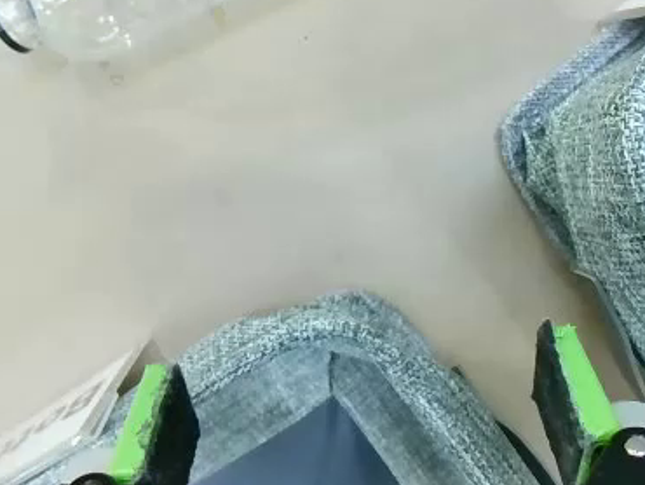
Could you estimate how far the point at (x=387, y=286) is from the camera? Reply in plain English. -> About 25.2 centimeters.
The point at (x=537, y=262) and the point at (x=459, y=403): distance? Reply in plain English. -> About 8.6 centimeters apart.
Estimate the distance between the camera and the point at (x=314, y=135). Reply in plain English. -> The camera is 25.7 centimeters from the point at (x=314, y=135).
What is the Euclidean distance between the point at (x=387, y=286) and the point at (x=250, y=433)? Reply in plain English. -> Looks like 8.3 centimeters.
